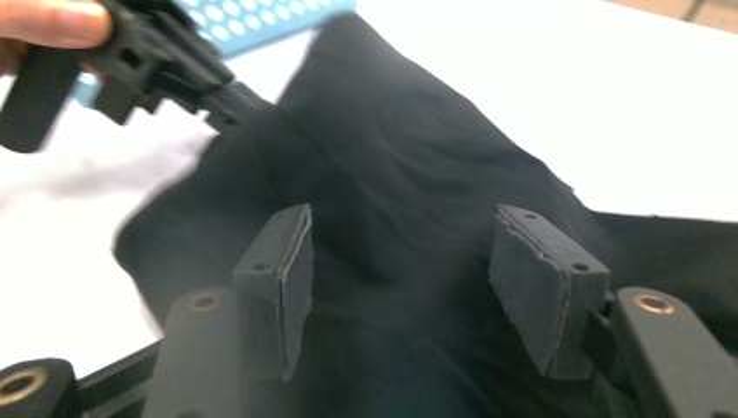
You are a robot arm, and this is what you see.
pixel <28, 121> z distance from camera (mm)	196
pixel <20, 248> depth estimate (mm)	201
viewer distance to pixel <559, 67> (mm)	292
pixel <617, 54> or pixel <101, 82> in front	pixel <101, 82>
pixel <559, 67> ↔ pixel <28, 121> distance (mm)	345
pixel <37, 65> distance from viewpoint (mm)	185
